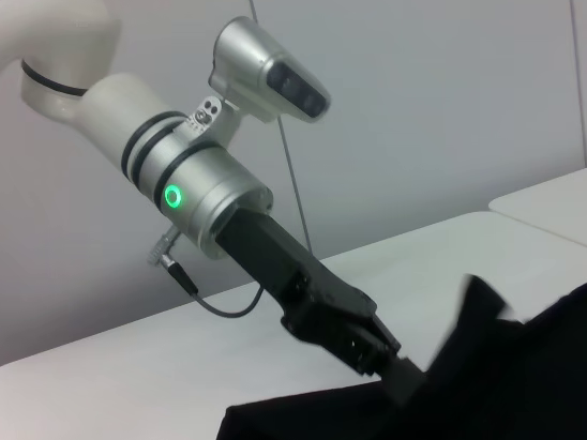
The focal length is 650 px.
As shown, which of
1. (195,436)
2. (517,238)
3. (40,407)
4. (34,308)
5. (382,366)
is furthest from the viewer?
(34,308)

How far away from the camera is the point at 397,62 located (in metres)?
0.784

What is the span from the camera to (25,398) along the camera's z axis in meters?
0.608

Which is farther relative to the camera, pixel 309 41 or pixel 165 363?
pixel 309 41

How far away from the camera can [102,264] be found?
2.593 ft

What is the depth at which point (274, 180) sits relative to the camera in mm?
799

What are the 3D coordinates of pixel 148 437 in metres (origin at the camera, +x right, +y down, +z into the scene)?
(-0.109, 0.164, 0.500)

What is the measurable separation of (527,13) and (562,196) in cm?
23.2

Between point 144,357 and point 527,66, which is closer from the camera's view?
point 144,357

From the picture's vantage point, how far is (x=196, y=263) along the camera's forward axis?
0.810 metres

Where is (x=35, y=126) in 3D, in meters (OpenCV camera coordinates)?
(-0.284, -0.103, 0.730)

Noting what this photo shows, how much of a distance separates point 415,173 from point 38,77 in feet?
1.633

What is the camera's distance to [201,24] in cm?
73.0

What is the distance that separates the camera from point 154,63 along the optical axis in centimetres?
73.4

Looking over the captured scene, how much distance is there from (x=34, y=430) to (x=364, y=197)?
0.459m

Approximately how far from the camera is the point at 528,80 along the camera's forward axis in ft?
2.696

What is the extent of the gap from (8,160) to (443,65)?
52.0 centimetres

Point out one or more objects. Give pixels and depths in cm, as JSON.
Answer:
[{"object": "shirt", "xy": [566, 380], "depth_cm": 42.8}]
